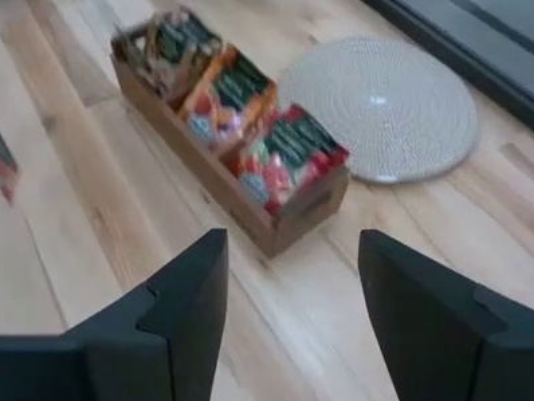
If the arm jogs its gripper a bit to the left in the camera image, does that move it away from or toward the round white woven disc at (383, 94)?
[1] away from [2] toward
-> [1] away from
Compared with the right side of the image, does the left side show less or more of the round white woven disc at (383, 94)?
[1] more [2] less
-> [2] less
